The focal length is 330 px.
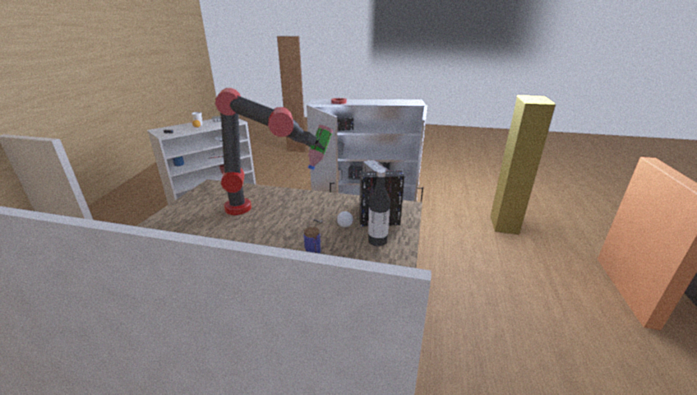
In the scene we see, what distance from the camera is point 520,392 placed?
1.51m

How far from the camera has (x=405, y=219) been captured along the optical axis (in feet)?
4.83

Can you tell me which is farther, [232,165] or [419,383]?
[419,383]

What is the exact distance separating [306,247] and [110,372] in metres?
0.64

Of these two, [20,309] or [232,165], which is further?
[232,165]

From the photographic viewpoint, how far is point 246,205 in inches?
59.67

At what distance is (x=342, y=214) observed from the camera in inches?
54.54

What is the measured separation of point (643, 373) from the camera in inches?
62.81

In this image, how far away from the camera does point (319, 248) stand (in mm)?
1228

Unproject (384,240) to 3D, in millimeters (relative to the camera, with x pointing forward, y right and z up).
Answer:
(1286, 139, -167)

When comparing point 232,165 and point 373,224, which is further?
point 232,165

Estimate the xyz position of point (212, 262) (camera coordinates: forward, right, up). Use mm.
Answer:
(501, -205, -97)

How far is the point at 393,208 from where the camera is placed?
4.544 ft

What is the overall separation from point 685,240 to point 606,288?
617 mm

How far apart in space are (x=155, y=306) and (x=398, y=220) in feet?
3.27

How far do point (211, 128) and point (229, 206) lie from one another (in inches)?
56.19

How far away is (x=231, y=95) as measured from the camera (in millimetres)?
1278
